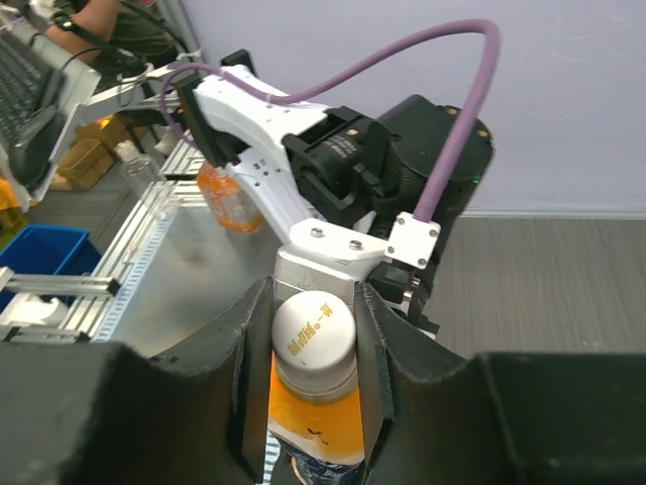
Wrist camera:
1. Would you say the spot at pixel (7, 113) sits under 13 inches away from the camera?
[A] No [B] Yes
[A]
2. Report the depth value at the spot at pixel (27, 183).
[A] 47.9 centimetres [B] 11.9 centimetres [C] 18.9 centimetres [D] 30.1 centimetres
[A]
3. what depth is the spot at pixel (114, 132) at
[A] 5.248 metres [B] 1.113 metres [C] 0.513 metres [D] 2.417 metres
[D]
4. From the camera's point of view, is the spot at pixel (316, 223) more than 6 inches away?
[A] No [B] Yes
[B]
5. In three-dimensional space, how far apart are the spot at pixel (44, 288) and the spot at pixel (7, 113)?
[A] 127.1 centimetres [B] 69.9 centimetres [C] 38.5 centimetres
[C]
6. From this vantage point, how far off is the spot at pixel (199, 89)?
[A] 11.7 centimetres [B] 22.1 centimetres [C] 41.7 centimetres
[C]
